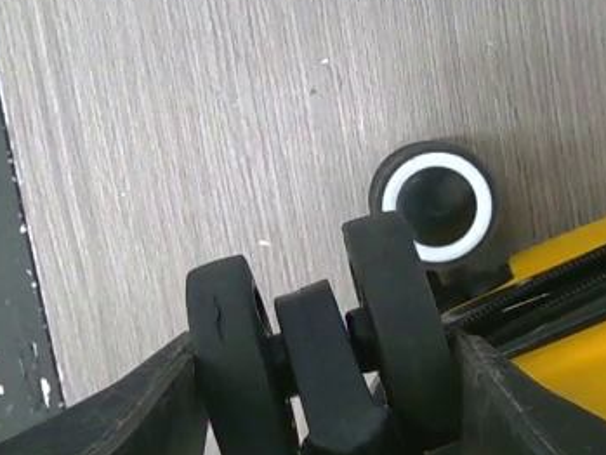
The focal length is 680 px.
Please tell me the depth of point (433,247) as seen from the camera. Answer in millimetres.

Its depth is about 290 millimetres.

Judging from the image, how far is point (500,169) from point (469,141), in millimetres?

I'd say 20 millimetres.

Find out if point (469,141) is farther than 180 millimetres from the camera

yep

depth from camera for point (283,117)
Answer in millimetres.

Roughly 328 millimetres from the viewpoint.

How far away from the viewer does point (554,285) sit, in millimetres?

Estimated at 228 millimetres.

